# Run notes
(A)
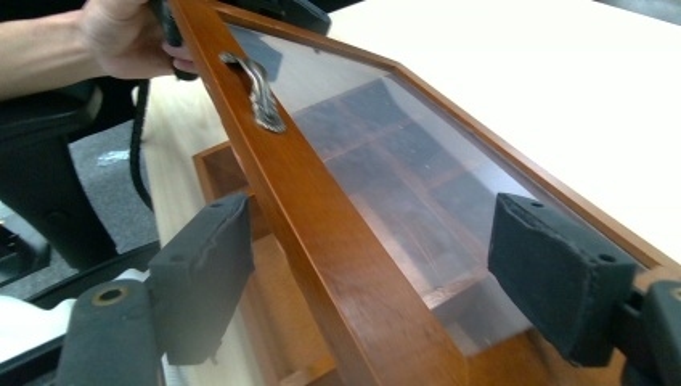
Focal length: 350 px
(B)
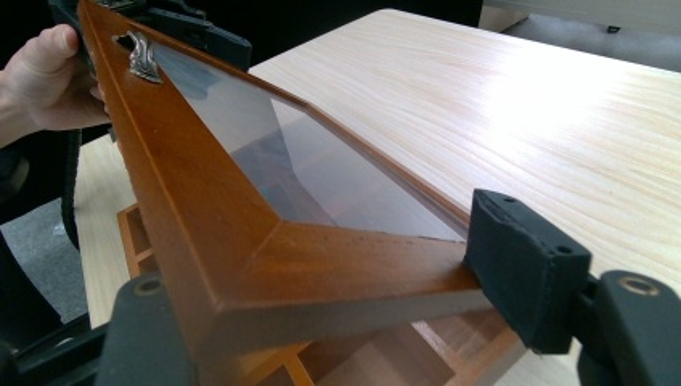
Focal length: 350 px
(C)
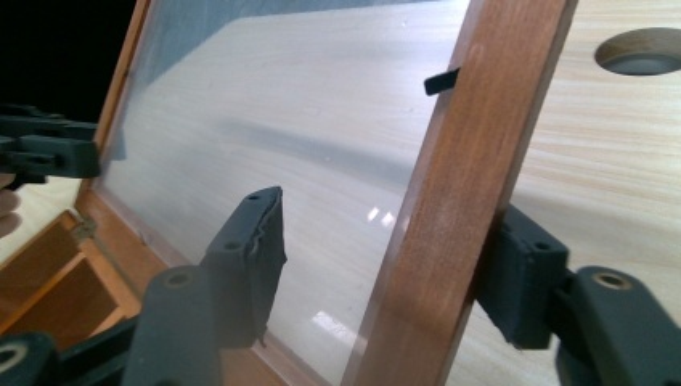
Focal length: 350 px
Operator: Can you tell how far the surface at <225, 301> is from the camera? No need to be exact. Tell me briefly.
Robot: About 0.07 metres.
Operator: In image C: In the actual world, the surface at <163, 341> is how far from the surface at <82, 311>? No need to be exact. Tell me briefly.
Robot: Estimated: 0.18 metres.
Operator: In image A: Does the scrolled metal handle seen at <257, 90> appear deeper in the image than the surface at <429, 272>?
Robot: yes
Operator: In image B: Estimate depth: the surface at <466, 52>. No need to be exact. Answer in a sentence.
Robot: The surface at <466, 52> sits about 0.49 metres away.
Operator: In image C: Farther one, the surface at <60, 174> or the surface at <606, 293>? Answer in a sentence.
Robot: The more distant is the surface at <60, 174>.
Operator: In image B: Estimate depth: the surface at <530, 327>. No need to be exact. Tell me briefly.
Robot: About 0.07 metres from the camera.
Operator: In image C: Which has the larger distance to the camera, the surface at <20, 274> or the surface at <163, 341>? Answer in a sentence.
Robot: It's the surface at <20, 274>.
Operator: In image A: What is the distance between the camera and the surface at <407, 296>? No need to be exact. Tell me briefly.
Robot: 0.09 metres.
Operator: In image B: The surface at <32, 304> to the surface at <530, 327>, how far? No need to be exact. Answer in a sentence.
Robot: I'd say 0.59 metres.
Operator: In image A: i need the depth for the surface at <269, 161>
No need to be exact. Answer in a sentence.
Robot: That's 0.11 metres.
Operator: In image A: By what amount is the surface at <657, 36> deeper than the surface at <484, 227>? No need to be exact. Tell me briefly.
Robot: by 0.22 metres
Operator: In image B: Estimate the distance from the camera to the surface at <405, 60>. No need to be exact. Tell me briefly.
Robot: Somewhere near 0.51 metres.
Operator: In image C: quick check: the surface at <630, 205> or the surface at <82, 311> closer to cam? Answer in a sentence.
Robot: That would be the surface at <630, 205>.
